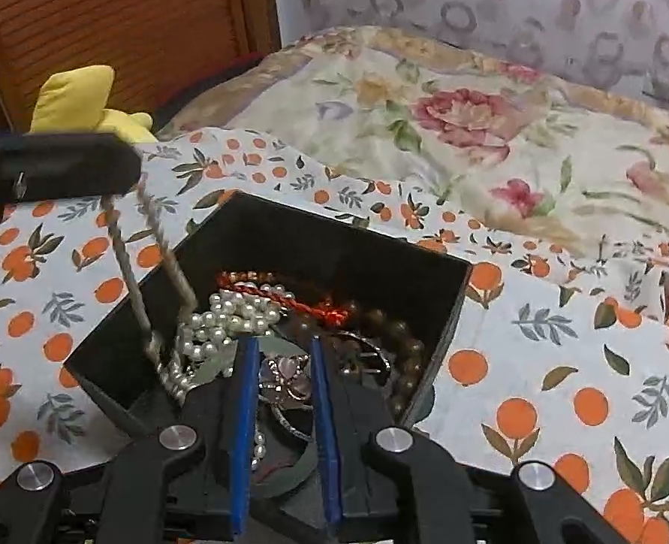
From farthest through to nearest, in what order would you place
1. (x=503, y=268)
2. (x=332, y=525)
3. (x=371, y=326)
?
(x=503, y=268) → (x=371, y=326) → (x=332, y=525)

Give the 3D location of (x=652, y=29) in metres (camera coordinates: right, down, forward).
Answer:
(1.301, -0.907, 1.324)

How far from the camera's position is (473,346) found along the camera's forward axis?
0.23 m

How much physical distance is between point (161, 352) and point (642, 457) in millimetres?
246

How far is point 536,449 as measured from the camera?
19.0 cm

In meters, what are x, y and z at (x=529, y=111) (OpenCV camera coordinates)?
(0.468, -0.364, 0.973)

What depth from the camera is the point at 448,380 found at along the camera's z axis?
0.721ft

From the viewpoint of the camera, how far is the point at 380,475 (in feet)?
0.25

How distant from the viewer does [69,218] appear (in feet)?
1.06

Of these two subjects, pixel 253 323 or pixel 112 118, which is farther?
pixel 112 118

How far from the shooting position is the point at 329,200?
0.64 metres

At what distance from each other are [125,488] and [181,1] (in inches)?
45.59

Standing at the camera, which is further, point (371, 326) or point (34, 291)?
point (34, 291)

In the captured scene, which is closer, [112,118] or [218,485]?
[218,485]

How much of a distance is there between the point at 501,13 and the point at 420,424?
6.316 ft

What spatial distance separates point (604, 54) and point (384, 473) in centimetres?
202.8

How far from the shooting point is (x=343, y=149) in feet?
2.86

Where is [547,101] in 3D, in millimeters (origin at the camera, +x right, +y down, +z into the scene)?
(538, -406, 1001)

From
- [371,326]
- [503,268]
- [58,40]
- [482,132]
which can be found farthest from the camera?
[482,132]

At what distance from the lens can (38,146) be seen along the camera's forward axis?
10.2 cm

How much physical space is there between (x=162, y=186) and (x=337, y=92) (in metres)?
0.77

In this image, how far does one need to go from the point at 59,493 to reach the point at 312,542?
0.11m

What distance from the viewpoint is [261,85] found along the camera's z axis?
990 mm
